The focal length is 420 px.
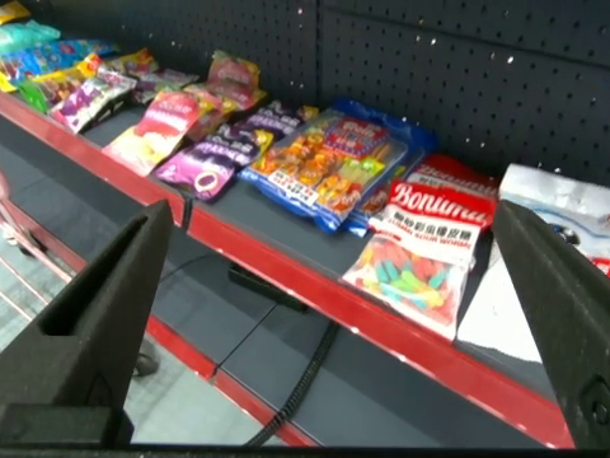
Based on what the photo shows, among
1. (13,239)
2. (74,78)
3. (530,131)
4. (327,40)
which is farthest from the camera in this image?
(13,239)

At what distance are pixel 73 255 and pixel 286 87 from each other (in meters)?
0.716

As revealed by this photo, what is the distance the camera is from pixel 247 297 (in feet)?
3.120

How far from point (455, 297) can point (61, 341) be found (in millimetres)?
403

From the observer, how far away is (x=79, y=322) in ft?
0.270

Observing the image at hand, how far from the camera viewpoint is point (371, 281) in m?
0.446

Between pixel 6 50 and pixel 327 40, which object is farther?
pixel 6 50

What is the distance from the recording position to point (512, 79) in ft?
1.691

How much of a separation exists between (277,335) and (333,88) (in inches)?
19.85

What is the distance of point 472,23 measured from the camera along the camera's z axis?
505 mm

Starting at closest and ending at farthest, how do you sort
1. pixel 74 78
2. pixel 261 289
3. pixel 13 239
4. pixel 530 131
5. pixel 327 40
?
pixel 530 131 < pixel 327 40 < pixel 74 78 < pixel 261 289 < pixel 13 239

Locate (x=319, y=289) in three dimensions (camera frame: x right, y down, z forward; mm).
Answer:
(18, 68, 471)

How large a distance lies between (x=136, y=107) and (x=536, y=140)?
0.639 m

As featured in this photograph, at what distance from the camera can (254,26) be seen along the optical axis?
0.709 m

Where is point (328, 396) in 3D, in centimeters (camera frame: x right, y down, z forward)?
(4.6, 31.6, 79.5)

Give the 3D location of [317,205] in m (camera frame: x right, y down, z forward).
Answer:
(0.016, -0.028, 0.502)

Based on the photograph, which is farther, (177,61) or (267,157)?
(177,61)

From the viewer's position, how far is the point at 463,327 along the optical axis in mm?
413

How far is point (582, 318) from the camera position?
0.085 m

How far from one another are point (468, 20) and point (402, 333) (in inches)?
14.83

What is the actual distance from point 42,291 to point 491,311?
1089 millimetres

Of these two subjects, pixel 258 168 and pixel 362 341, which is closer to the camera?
pixel 258 168

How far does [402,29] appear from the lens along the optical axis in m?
0.561
